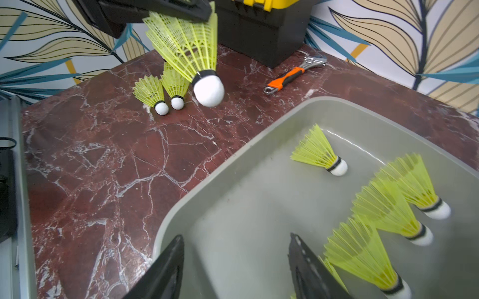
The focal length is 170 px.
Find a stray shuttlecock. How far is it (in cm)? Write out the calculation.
Location: (313, 152)
Edges: (302, 140), (344, 173)
Apparent size = √((344 - 302)² + (173 - 140)²) = 53 px
Actual size ≈ 8.0 cm
Depth = focal length · actual size / apparent size = 170 · 8.0 / 53 = 25.7 cm
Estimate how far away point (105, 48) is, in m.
0.53
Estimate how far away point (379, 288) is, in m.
0.19
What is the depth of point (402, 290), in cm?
17.5
